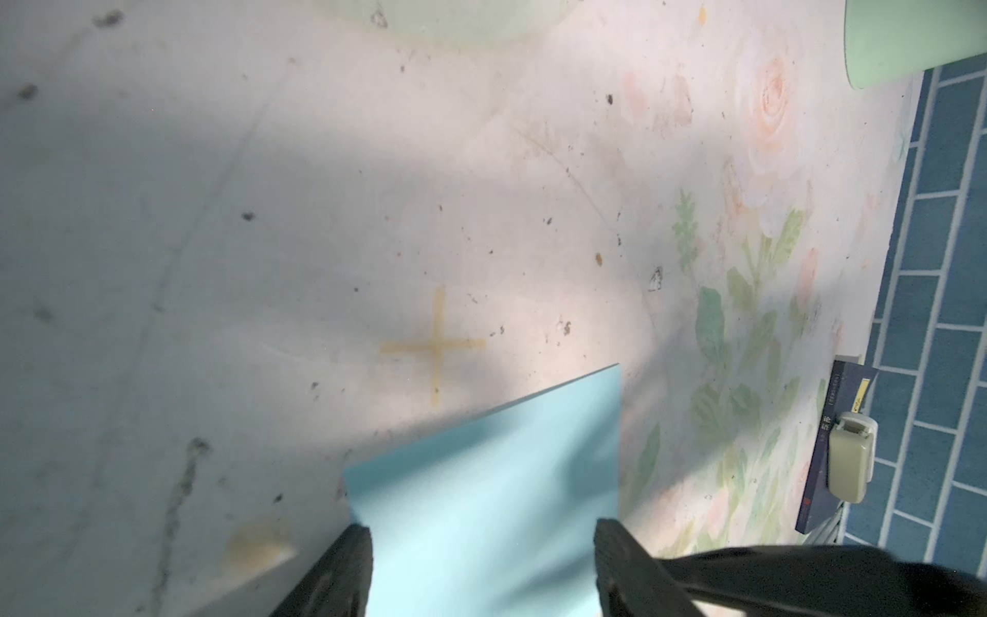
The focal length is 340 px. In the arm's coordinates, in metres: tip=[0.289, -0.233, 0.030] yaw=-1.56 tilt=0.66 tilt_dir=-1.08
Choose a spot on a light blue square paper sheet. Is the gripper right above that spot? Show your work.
Light blue square paper sheet: pixel (481, 506)
Going straight down, the gripper lands at: (449, 490)
Error right in the picture ≈ 0.013 m
Error up in the picture ≈ -0.011 m
Picture right, in the arm's axes = (cos(yaw), sin(yaw)) = (cos(-1.56), sin(-1.56)) = (0.011, -1.000)
Picture up, in the arm's axes = (-sin(yaw), cos(yaw)) = (1.000, 0.011)
Move = error right × picture right + error up × picture up = 0.013 × (0.011, -1.000) + (-0.011) × (1.000, 0.011) = (-0.011, -0.013) m
Target = tip + move = (0.289, -0.233) + (-0.011, -0.013) = (0.278, -0.246) m
Length of the move = √((-0.011)² + (-0.013)²) = 0.017 m
Lined up (within 0.02 m)? 0.017 < 0.02, so yes
